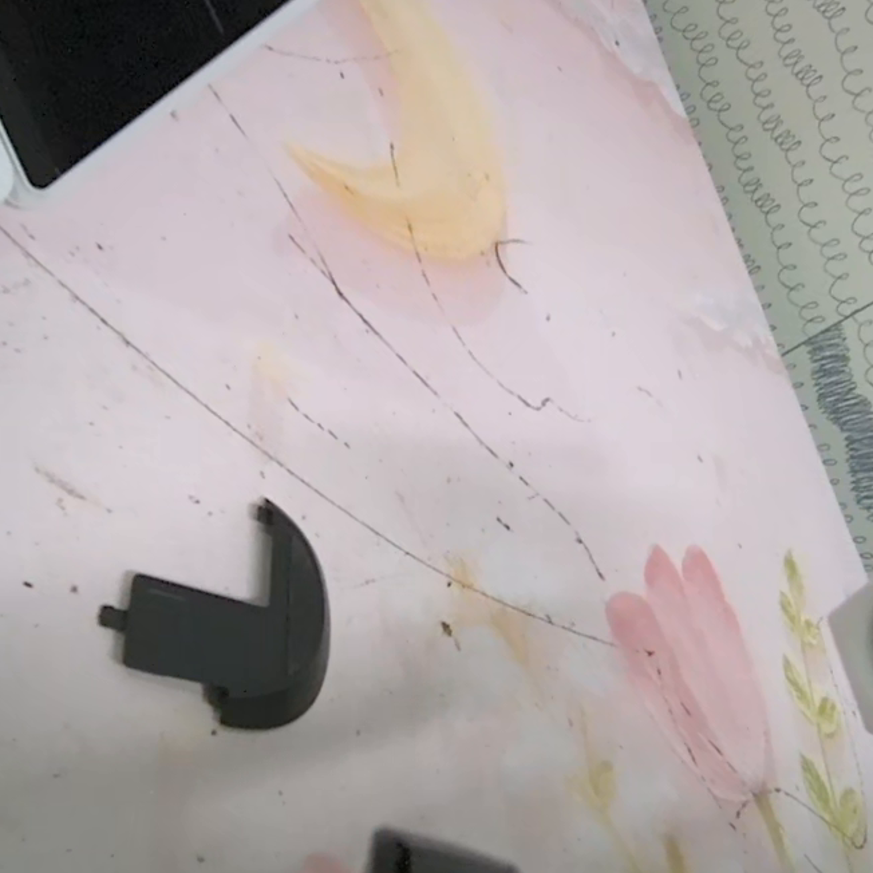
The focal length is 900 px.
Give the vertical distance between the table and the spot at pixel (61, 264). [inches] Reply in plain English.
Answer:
Relative to the table, the height of the spot at pixel (61, 264) is 0.0 inches.
